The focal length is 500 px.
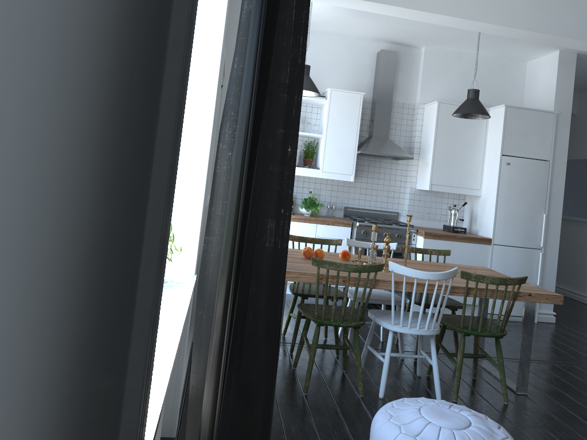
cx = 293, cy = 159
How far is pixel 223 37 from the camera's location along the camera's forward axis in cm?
247

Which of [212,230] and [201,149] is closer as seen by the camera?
[212,230]

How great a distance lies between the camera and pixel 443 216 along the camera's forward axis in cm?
622

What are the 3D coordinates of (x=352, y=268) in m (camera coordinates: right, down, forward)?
(0.36, 0.65, 3.04)

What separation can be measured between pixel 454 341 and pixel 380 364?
67 cm

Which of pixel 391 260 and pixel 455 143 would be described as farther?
pixel 455 143

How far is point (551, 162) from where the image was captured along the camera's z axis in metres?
5.67

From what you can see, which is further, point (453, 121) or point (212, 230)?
point (453, 121)

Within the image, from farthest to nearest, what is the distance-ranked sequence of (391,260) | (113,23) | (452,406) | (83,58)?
(391,260)
(452,406)
(113,23)
(83,58)

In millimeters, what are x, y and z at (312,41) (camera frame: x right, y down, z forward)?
(236, -1452, 6191)

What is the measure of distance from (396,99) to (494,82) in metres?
1.26

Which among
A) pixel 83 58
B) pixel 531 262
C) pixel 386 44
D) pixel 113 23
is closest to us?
pixel 83 58

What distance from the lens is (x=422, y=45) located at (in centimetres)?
623

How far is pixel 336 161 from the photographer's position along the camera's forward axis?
581cm

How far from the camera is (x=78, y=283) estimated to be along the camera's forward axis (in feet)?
1.37

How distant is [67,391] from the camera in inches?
16.7

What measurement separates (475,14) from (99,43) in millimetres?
4172

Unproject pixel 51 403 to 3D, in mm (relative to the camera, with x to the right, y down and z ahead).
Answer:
(-182, 183, 380)

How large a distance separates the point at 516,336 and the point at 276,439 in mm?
3370

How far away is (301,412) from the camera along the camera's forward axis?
2.80m

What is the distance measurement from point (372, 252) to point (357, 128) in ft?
7.91

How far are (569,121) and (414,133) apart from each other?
174 cm

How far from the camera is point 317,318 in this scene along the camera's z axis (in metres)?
3.13
